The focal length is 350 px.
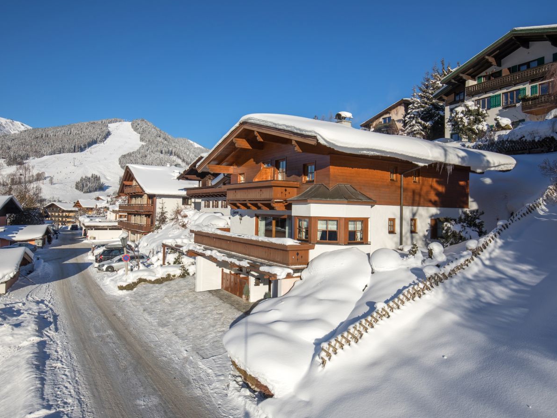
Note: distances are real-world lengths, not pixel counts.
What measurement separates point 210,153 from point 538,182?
2187 centimetres

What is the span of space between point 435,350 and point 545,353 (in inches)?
81.6

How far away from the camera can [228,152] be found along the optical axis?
2295 cm

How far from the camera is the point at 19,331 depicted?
1486 centimetres

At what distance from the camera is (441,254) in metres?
13.0

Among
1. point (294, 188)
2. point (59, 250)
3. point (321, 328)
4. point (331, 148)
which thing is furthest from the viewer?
point (59, 250)

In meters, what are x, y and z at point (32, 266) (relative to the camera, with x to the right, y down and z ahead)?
(-21.13, 4.88, 29.61)

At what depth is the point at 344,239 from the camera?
15.6 meters

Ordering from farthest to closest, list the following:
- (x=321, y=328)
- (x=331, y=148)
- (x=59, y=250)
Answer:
1. (x=59, y=250)
2. (x=331, y=148)
3. (x=321, y=328)

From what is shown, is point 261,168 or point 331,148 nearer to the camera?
point 331,148

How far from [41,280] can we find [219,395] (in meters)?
23.2

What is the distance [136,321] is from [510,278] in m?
15.7

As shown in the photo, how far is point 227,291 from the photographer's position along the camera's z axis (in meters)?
22.5

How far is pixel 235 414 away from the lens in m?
9.06

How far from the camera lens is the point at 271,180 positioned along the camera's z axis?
18.1 m

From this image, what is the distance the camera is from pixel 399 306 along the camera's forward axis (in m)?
10.1

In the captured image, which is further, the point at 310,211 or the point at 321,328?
the point at 310,211

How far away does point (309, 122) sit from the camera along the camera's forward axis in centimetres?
1575

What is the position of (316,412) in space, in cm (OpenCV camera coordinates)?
(81, 439, 754)

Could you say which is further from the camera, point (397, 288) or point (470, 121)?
point (470, 121)

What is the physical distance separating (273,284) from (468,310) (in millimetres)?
8544

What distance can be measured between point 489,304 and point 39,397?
12881 mm

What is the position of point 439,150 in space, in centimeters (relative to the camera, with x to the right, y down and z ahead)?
(808, -291, 1760)
